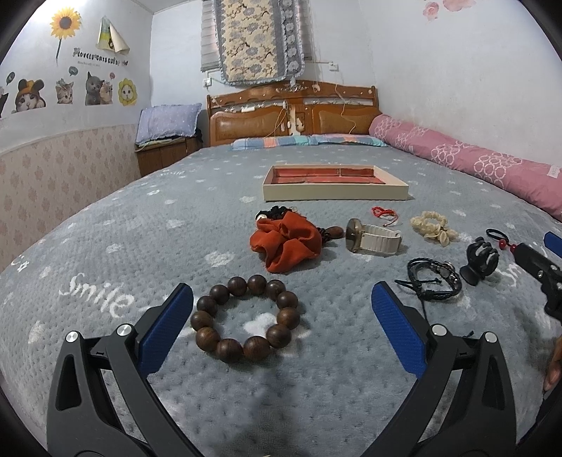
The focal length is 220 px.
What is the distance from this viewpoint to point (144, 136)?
1.707 meters

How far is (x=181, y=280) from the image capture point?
222 millimetres

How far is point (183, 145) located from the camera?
1748 mm

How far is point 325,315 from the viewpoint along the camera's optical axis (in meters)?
0.174

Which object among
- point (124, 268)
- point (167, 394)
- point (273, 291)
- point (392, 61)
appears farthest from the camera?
point (392, 61)

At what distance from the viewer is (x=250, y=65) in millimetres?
1739

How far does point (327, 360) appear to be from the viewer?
0.133 meters

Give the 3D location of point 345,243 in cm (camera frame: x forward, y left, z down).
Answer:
(29.6, -9.1, 2.7)

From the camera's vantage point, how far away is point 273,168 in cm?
65.8

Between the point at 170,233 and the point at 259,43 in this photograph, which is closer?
the point at 170,233

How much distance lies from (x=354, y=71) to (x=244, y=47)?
1193 millimetres

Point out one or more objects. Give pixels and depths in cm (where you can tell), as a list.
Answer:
- wooden bead bracelet (245,318)
- grey blanket (105,246): 28.7 cm

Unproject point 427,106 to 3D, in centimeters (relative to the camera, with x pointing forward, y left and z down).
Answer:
(117.4, -109.6, -88.1)

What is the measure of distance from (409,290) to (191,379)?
21.2 cm

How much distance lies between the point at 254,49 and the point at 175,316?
241.7cm

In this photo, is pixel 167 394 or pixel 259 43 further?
pixel 259 43

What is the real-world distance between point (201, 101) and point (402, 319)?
247.5 centimetres

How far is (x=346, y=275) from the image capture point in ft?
0.732
